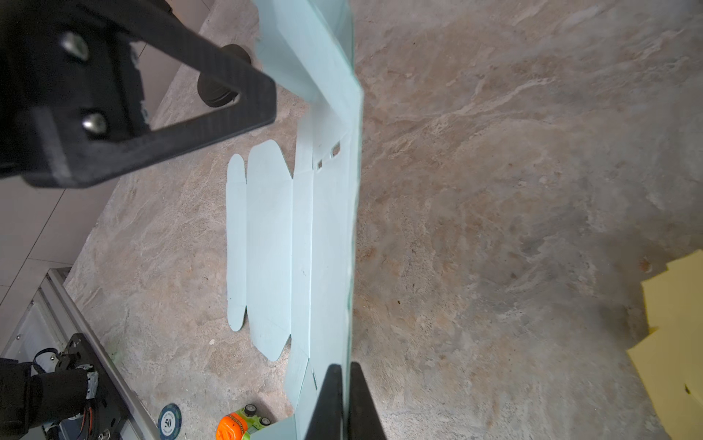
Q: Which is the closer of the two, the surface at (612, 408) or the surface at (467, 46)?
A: the surface at (612, 408)
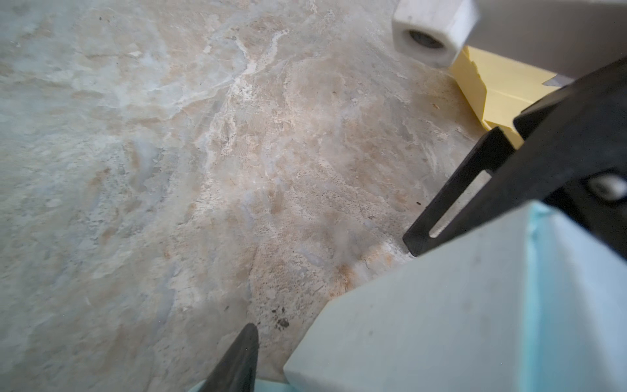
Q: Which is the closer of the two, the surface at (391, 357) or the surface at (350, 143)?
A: the surface at (391, 357)
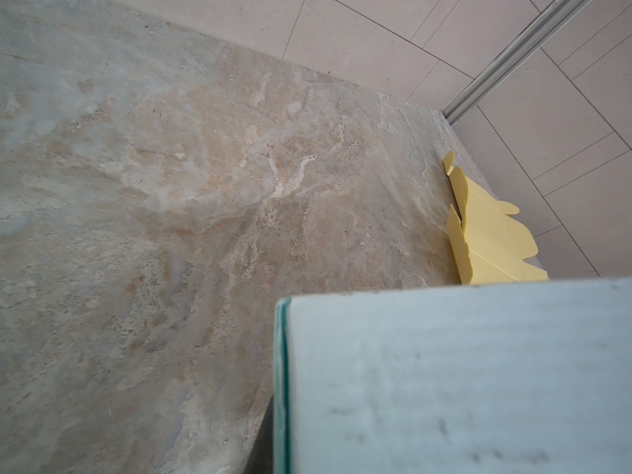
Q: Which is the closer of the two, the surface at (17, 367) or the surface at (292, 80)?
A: the surface at (17, 367)
